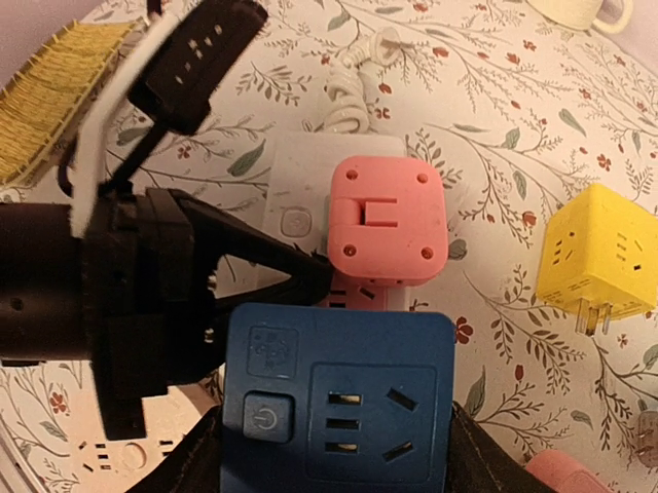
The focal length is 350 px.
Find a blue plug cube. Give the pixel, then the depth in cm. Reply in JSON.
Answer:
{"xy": [339, 402], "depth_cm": 7.9}

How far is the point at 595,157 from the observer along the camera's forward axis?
23.0 cm

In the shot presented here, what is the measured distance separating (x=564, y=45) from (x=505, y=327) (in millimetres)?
316

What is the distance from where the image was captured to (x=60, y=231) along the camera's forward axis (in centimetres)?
8.5

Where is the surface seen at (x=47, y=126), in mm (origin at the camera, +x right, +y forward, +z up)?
(-272, 248, 113)

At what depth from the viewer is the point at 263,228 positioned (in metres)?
0.182

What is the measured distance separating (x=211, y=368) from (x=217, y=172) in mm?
149

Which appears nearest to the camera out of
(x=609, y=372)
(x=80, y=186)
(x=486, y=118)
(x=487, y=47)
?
(x=80, y=186)

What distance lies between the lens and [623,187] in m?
0.220

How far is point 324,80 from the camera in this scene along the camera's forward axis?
0.255 metres

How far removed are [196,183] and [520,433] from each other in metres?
0.264

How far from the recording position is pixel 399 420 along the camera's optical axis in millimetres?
77

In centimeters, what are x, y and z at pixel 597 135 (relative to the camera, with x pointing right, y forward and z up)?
(23.6, 23.8, 9.7)

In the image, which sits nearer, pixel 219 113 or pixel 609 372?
pixel 609 372

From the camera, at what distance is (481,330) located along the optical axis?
19.0 cm

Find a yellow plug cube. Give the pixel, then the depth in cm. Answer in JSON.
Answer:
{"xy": [601, 252], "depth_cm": 14.3}

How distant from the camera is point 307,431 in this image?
0.078 metres

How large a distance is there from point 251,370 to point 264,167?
0.556 feet

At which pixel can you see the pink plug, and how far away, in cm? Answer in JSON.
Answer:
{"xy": [389, 241], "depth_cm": 16.0}

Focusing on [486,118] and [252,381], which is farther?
[486,118]
